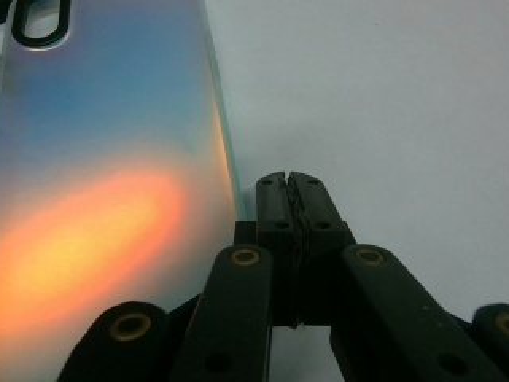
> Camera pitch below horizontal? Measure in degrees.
65 deg.
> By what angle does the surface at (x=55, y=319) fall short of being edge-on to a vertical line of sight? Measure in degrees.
89 deg.
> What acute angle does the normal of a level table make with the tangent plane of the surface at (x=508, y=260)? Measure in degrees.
90 deg.
